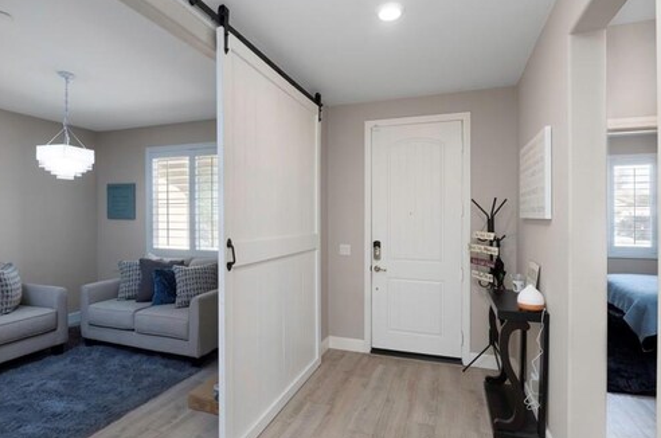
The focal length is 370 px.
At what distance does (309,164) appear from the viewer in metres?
3.24

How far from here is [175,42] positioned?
2.63 metres

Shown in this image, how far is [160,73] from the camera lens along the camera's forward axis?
123 inches

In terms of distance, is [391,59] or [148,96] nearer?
[391,59]

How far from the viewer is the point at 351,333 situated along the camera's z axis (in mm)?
3769

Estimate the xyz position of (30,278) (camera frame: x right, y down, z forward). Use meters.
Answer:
(-3.65, 0.73, 4.28)

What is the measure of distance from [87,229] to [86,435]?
3.58m

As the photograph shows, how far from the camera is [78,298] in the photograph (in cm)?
481

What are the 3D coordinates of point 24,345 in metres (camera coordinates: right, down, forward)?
(-2.85, 1.18, 3.25)

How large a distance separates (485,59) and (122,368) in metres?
3.94

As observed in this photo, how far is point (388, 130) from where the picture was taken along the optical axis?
12.2 feet

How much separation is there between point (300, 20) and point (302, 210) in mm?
1396

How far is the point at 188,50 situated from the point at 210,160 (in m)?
1.95

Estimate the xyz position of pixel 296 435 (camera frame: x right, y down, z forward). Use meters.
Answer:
(-0.22, 1.36, 2.25)

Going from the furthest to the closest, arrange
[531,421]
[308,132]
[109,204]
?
[109,204]
[308,132]
[531,421]

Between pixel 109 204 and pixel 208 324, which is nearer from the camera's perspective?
pixel 208 324

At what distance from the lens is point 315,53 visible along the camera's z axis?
2644 millimetres

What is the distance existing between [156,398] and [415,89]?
3349 millimetres

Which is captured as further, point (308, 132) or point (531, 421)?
point (308, 132)

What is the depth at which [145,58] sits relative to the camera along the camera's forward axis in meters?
2.85

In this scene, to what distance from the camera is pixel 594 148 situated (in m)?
1.80

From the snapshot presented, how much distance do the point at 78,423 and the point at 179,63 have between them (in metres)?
2.71

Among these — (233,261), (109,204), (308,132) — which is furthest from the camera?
(109,204)
